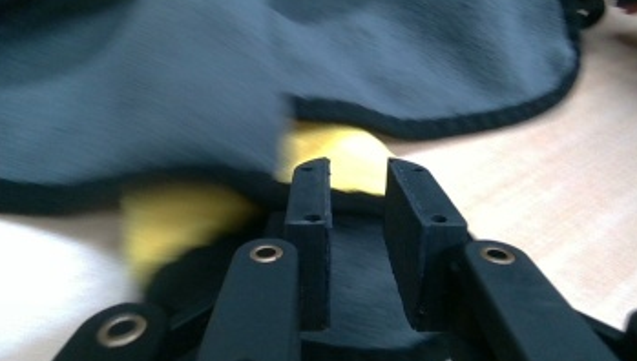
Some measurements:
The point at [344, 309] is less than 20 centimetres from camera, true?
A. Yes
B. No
A

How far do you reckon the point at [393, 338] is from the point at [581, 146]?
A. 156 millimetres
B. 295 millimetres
A

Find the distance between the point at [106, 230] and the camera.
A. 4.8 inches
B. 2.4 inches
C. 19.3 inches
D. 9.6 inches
A

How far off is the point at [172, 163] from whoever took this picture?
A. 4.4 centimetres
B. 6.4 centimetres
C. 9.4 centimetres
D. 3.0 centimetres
C

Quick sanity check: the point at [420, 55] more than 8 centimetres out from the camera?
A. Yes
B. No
A

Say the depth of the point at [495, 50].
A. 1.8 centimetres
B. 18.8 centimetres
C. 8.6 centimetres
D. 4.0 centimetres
B

